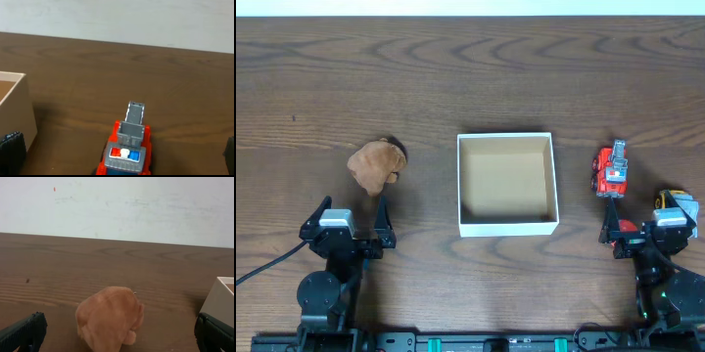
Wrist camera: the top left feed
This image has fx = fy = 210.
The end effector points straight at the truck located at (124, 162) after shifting 0.0 inches right and 3.7 inches down.
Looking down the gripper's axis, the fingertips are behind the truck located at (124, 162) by 3.1 inches.
